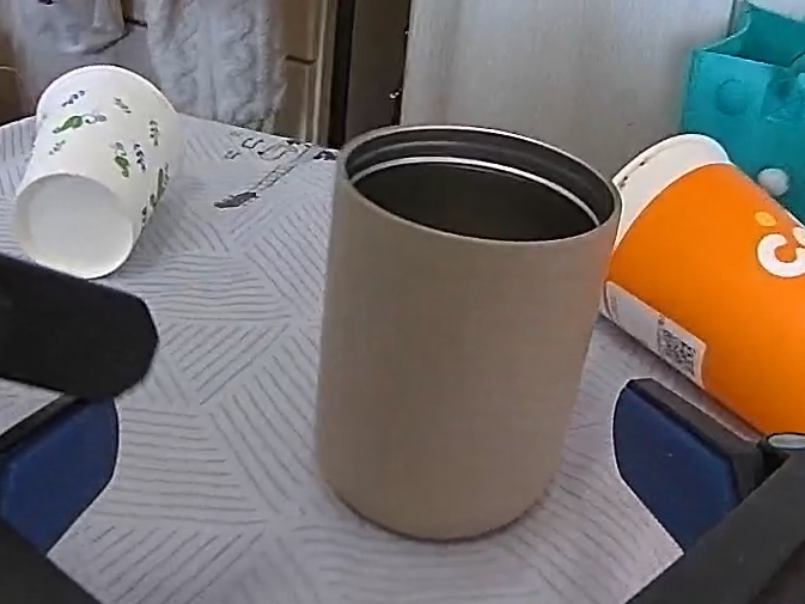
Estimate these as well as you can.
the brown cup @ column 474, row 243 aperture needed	2.8 inches
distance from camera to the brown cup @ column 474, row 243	7.9 inches
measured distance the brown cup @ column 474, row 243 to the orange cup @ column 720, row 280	5.5 inches
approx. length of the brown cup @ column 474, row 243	4.6 inches
